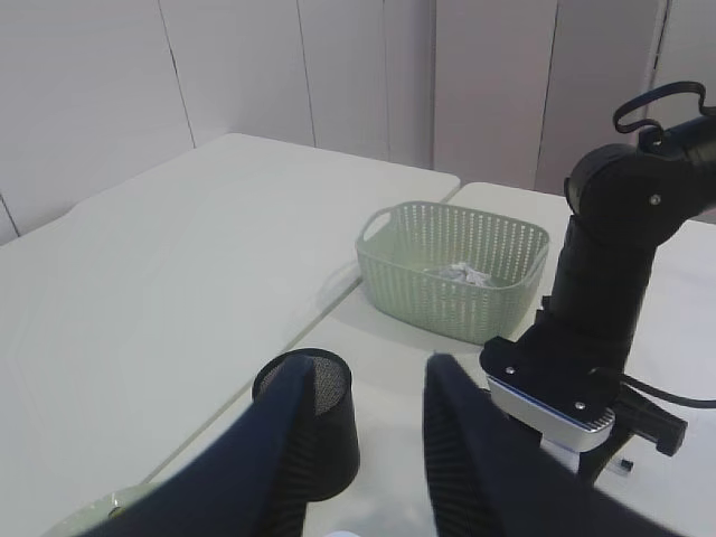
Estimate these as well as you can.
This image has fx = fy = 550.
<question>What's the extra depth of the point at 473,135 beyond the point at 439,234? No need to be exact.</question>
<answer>1.4 m</answer>
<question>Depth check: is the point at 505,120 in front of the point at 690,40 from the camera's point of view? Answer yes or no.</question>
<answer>no</answer>
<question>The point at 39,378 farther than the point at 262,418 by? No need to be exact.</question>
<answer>0.6 m</answer>
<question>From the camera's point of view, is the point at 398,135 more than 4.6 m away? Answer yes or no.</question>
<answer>no</answer>
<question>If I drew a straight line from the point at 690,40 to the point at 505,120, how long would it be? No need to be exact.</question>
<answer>0.6 m</answer>
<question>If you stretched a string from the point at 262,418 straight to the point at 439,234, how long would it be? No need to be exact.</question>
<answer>0.7 m</answer>
